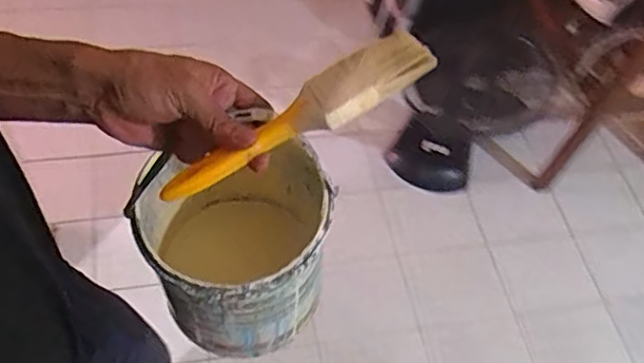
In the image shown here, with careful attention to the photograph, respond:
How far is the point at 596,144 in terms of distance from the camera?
5.769 feet

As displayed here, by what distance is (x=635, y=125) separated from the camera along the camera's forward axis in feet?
5.804

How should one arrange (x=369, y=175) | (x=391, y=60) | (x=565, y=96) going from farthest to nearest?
(x=565, y=96)
(x=369, y=175)
(x=391, y=60)

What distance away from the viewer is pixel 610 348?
1519 millimetres

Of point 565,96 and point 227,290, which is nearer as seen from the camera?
point 227,290

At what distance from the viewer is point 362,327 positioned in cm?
145.6

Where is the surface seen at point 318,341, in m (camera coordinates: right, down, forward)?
(-0.008, 0.369, 1.410)

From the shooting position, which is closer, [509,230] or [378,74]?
[378,74]

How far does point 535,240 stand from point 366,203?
1.531 feet

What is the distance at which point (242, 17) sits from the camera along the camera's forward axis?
2.017 meters

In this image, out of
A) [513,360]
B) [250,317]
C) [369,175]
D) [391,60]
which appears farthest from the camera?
[369,175]

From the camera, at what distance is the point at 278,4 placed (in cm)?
201.1

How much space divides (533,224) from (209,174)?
1411 mm

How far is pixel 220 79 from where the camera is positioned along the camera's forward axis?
18.01 inches

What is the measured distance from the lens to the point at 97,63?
0.416m

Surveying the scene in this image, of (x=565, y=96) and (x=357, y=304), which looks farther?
(x=565, y=96)

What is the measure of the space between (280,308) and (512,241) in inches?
46.88

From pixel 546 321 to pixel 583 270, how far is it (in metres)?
0.202

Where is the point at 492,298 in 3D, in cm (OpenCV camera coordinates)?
(43.0, 29.4, 155.3)

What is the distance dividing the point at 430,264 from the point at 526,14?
2.409 ft

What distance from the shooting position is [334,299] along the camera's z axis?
1476mm

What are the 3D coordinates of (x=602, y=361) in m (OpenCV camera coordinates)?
(0.674, 0.432, 1.493)

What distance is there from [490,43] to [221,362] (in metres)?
0.930
